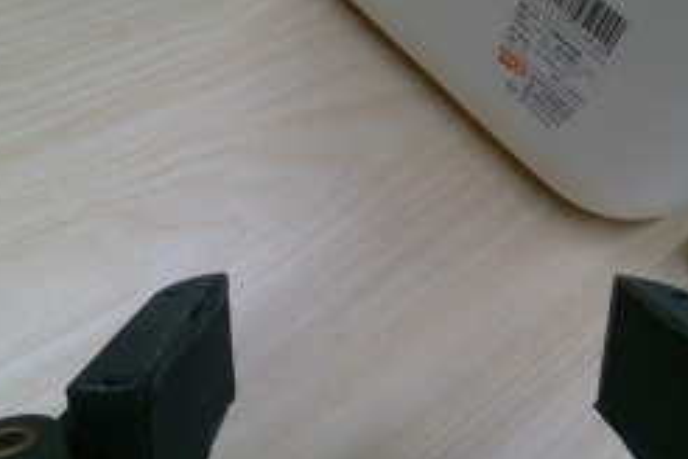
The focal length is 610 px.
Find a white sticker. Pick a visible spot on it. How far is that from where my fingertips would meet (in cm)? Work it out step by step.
Where the fingertips would meet: pixel (420, 328), depth: about 11.4 cm
White sticker: pixel (569, 26), depth: about 13.7 cm
Ahead = object depth - fingertip depth = 13.7 - 11.4 = 2.3 cm
Right of the fingertips: about 3.6 cm
Down from the fingertips: about -6.7 cm
Total distance = sqrt(ahead^2 + right^2 + down^2) = sqrt(2.3^2 + 3.6^2 + (-6.7)^2) = 7.9 cm
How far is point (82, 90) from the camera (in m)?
0.178
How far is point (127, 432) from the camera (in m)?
0.067
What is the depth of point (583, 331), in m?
0.164
